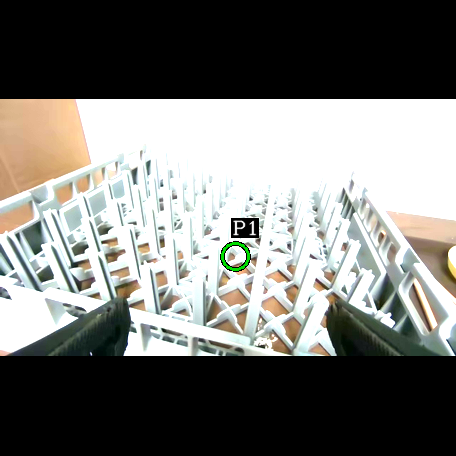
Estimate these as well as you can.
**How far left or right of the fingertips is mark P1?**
right: 9 millimeters

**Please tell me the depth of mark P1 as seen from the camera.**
367 millimeters

